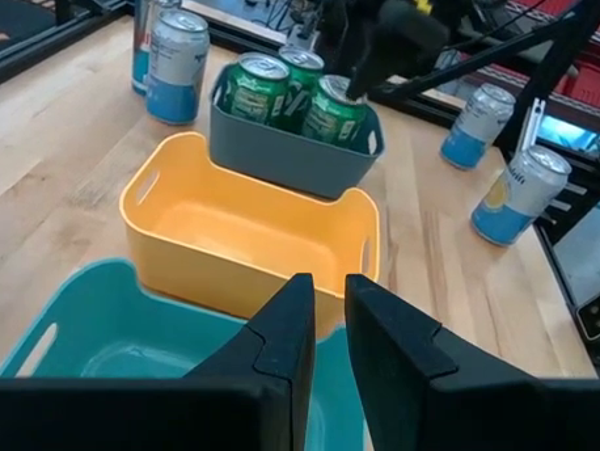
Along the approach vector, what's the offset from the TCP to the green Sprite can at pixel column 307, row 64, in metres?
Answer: Approximately 0.417 m.
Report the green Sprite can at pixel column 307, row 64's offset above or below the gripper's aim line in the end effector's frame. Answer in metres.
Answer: Up 0.055 m.
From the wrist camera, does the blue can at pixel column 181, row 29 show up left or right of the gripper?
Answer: Left.
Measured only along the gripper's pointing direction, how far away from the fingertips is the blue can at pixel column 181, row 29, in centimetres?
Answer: Approximately 41.3 cm.
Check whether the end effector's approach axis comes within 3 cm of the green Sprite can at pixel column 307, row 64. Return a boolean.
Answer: False
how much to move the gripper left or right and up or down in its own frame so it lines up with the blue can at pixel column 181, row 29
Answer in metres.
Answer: Left 0.139 m; up 0.093 m.
